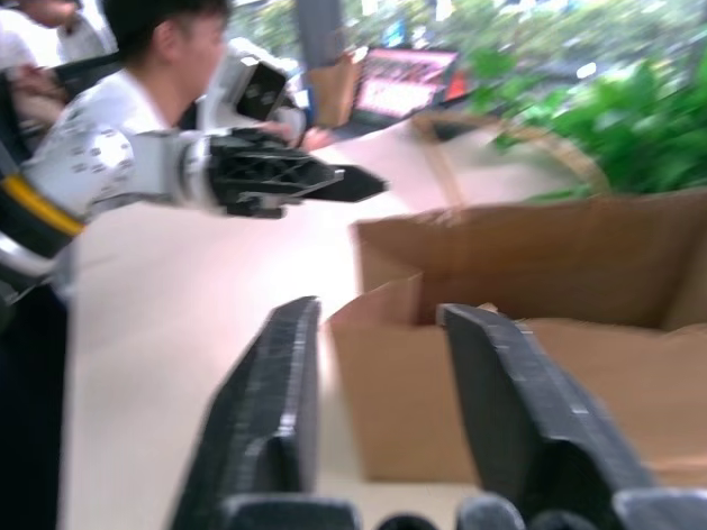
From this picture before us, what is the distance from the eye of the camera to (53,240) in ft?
0.972

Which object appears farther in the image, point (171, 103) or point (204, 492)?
point (171, 103)

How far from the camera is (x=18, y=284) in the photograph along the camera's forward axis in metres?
0.296

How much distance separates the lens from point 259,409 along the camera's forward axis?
6.1 centimetres

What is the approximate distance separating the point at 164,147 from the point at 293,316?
265mm

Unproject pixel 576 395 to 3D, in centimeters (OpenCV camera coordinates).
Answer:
(3.3, 1.9, 6.5)

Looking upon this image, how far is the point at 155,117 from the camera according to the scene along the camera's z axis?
681mm

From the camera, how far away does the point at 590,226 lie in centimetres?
27.7

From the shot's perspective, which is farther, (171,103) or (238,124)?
(171,103)

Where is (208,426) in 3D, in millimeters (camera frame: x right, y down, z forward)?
(-20, 22, 61)

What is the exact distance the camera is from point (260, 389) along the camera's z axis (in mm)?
64

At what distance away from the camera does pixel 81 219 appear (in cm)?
30.5

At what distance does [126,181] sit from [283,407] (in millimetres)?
296

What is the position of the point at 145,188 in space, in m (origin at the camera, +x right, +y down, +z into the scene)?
(-0.147, -0.055, 0.310)

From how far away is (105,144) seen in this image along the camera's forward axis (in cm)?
29.6

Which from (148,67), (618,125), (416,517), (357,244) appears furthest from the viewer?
(148,67)

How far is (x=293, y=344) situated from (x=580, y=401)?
0.044 metres

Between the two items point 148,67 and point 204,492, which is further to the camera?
point 148,67

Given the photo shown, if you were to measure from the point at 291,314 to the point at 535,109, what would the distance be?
2.240 ft

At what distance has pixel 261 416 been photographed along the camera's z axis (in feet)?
0.198

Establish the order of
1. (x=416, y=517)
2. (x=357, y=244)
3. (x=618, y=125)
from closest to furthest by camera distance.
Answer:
(x=416, y=517)
(x=357, y=244)
(x=618, y=125)

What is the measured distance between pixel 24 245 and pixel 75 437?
15.2cm

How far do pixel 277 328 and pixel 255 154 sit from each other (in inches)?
9.39
